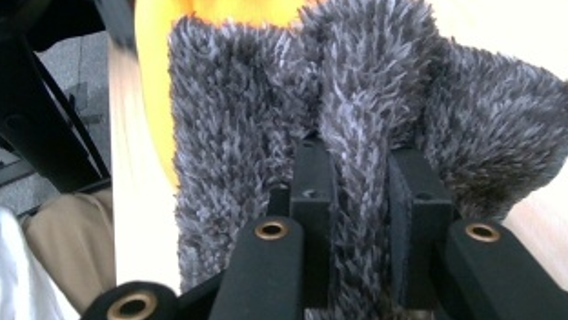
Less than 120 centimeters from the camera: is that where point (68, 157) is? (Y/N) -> Y
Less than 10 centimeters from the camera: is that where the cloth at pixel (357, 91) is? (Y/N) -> Y
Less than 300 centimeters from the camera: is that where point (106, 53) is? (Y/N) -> Y
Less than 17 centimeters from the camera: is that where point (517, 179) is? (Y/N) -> Y
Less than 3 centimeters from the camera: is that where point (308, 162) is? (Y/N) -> N
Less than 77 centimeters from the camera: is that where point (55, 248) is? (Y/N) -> Y
